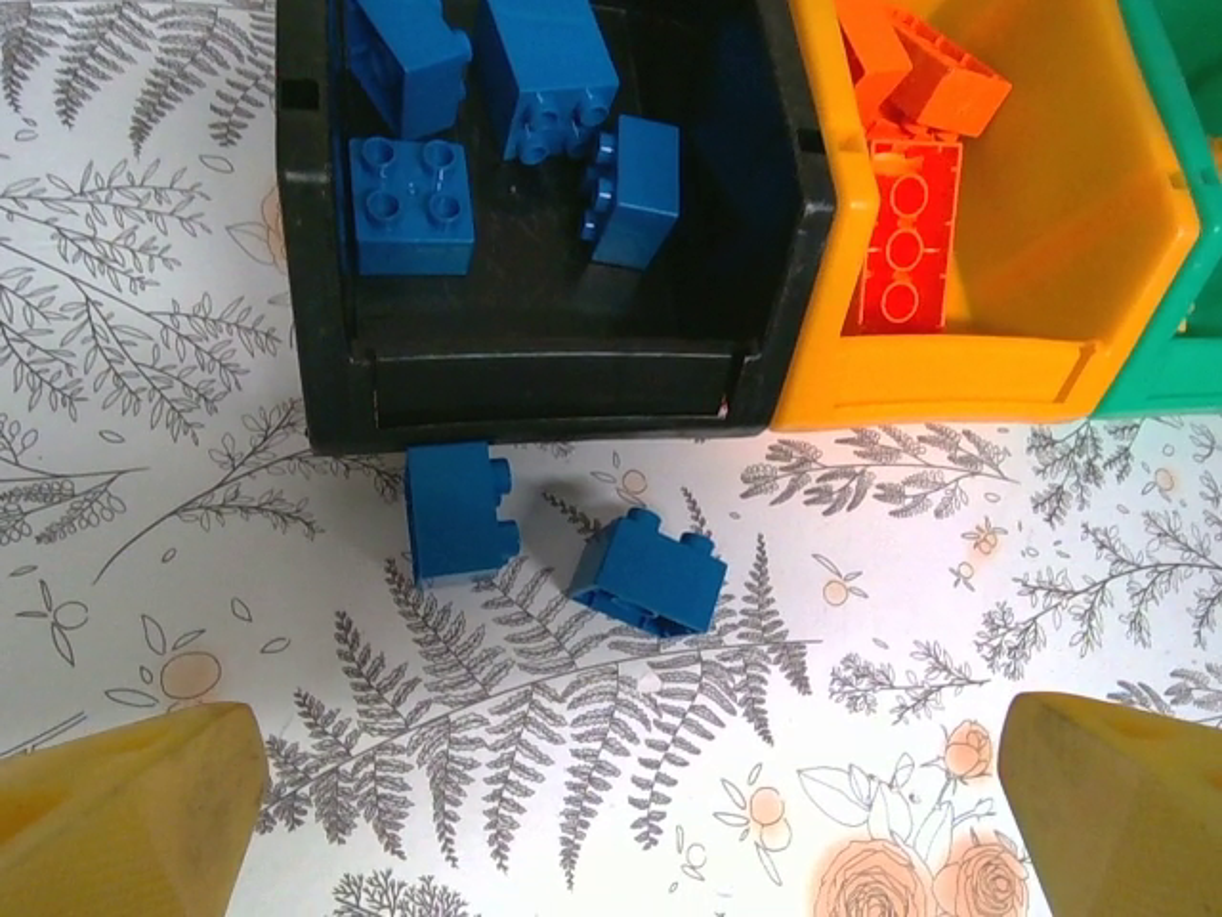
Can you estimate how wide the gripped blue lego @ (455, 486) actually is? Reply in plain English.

Around 2 cm, I'd say.

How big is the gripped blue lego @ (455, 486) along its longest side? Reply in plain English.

3 cm end to end.

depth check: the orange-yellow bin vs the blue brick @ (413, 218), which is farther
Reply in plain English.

The orange-yellow bin lies farther out.

